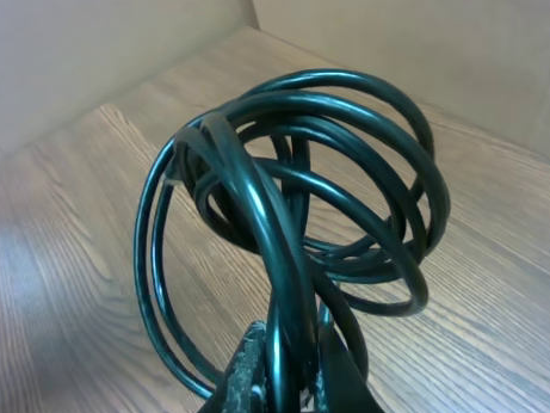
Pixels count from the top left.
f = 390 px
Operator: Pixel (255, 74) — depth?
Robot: 81.0 cm
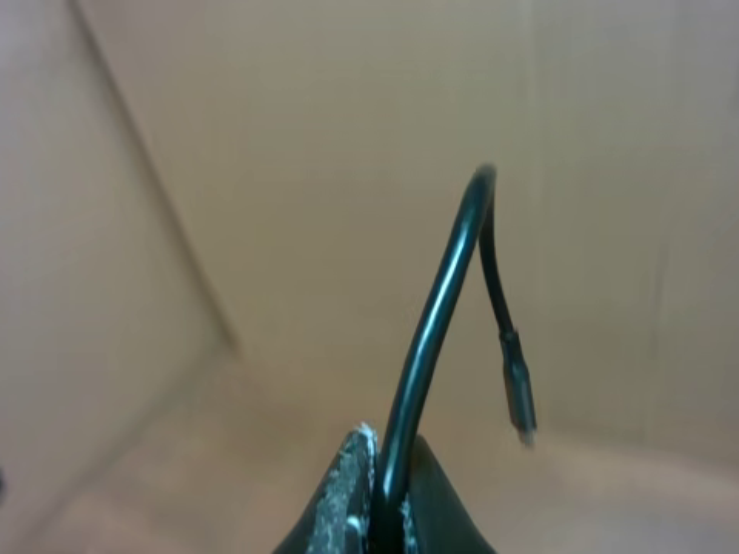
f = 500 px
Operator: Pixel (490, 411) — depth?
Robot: 81.0 cm
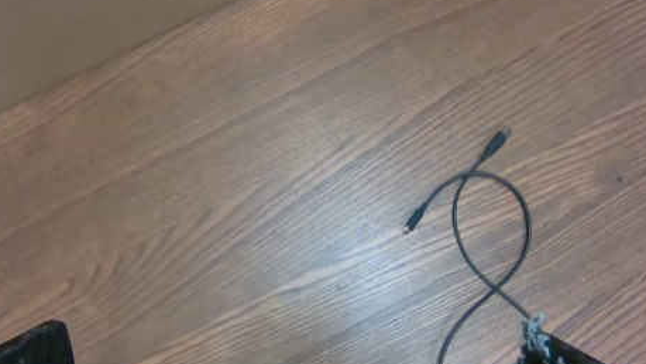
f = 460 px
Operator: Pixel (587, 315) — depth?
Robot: 49.0 cm
